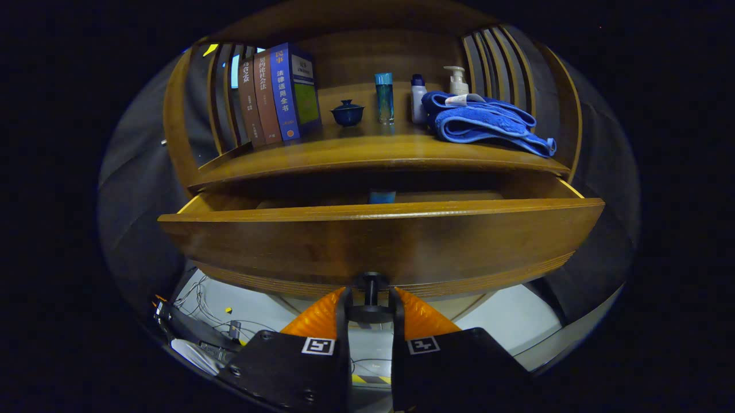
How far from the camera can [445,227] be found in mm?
98

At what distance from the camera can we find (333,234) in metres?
0.104

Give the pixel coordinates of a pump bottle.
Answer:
(457, 80)

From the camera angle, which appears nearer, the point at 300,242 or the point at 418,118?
the point at 300,242

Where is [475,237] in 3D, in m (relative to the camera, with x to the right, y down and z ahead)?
(0.063, 0.016, 0.102)

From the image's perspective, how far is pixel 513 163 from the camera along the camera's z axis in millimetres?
146

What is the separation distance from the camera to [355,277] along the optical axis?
128 mm

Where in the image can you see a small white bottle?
[418,98]

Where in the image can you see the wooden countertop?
(356,152)

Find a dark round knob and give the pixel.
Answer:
(371, 295)

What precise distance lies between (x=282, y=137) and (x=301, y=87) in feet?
0.450

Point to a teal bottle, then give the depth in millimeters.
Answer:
(385, 97), 340 millimeters

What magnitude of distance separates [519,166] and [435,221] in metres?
0.144

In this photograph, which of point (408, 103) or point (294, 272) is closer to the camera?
point (294, 272)

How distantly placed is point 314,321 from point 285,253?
0.057m

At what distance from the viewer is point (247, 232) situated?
0.354ft

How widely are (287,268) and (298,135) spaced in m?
0.294

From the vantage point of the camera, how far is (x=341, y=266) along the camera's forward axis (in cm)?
12.1

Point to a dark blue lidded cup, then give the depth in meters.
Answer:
[347, 113], 0.345 meters

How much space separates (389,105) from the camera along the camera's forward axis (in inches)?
14.07

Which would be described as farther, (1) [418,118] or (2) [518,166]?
(1) [418,118]

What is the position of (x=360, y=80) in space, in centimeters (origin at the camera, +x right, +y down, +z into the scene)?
(-3.2, -40.4, 37.2)

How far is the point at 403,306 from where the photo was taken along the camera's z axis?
0.100m
